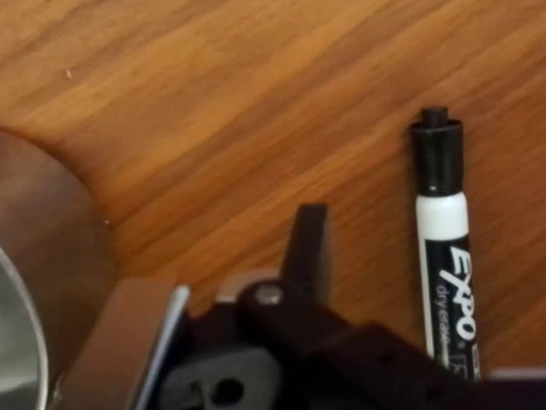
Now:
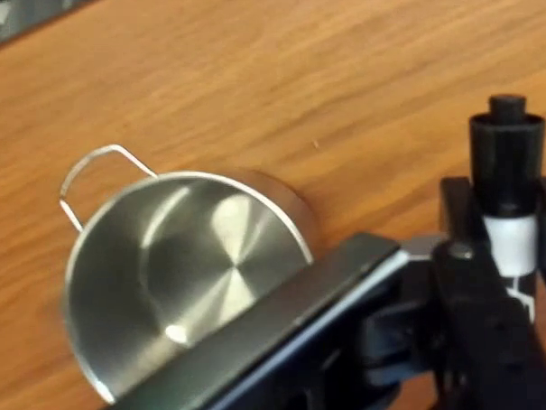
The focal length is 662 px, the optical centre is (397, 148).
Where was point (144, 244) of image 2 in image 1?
out of view
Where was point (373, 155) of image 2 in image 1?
[160, 81]
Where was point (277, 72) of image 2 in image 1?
out of view
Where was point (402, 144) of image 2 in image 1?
[202, 59]
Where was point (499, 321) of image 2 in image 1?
on the gripper
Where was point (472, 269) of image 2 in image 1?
on the gripper
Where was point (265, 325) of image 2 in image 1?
on the gripper
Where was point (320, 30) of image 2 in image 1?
out of view
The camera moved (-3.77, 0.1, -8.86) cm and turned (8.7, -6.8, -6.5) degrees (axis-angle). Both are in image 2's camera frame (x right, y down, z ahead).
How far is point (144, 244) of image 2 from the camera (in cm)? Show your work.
In image 1: out of view, so can't triangulate
Estimated depth ≈ 30.5 cm
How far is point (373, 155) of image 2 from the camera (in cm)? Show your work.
In image 1: (160, 81)
Lens distortion: small
Without the rotation = (160, 81) rotated by (-8.7, 6.8, 6.5) degrees = (250, 161)
Shift in x = 250 - 373 = -123 px
Pixels from centre = 250 - 397 = -147 px
Depth = (focal length * move right - pixels from centre * move ahead) / shift = (662 * (-3.77) - (-147) * (-8.86)) / (-123) = (-2495.74 - 1302.42) / (-123) = -3798.16 / (-123) = 30.9 cm
